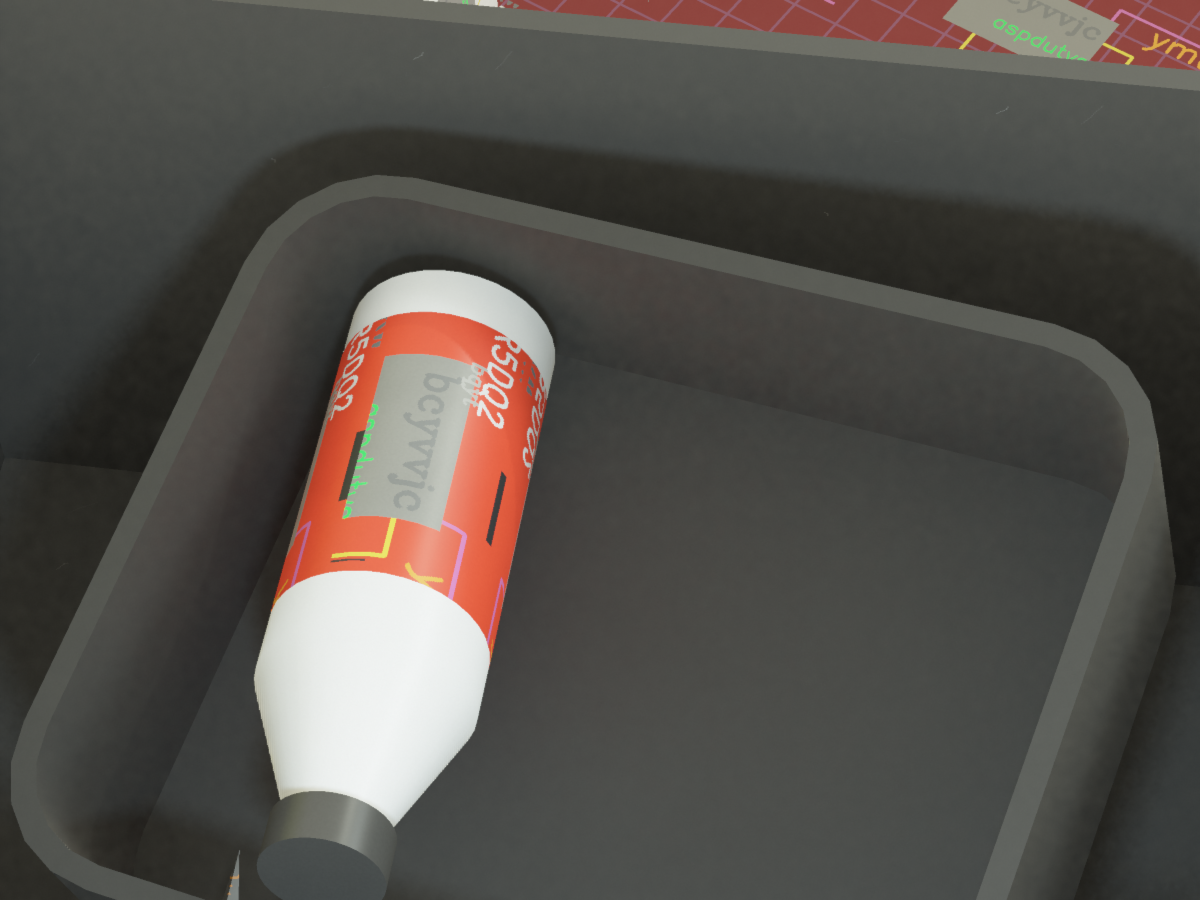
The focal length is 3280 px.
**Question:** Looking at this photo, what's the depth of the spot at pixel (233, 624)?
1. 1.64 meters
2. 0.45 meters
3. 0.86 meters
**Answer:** 3.

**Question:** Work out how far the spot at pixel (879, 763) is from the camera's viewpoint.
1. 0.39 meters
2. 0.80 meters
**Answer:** 2.

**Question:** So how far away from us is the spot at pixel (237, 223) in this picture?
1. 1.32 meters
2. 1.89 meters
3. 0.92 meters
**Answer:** 3.

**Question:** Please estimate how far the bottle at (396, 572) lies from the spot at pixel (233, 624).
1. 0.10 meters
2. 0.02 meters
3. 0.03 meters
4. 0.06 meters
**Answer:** 1.

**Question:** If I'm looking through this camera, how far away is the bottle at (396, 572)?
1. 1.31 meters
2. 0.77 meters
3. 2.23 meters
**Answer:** 2.

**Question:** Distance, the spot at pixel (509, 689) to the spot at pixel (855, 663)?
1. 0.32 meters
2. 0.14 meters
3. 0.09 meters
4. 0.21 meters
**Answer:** 3.

